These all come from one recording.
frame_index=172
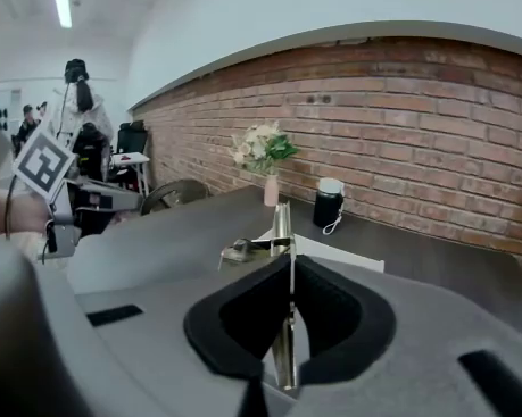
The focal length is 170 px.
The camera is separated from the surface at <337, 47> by 42.3 cm.
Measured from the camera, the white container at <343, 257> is 30.4 cm away.
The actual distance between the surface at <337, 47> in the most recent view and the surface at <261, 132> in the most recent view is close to 46.6 cm.
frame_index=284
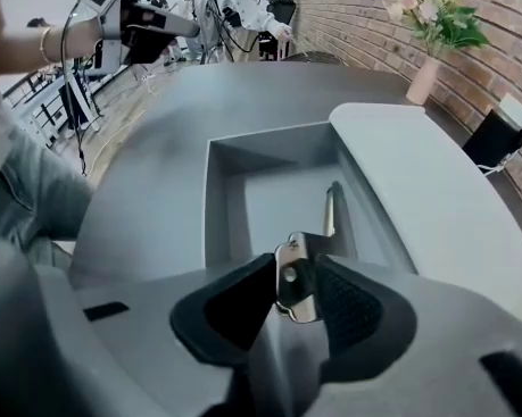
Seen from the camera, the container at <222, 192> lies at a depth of 16.8 cm.
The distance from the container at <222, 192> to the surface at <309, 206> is 8.7 cm.
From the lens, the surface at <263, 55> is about 183.1 cm away.
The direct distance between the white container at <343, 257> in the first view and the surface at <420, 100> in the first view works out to 54.3 cm.
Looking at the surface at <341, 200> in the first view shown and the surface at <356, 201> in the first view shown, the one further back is the surface at <356, 201> in the first view shown.
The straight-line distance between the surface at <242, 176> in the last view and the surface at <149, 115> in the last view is 26.8 cm.
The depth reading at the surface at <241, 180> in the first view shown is 102.0 cm.
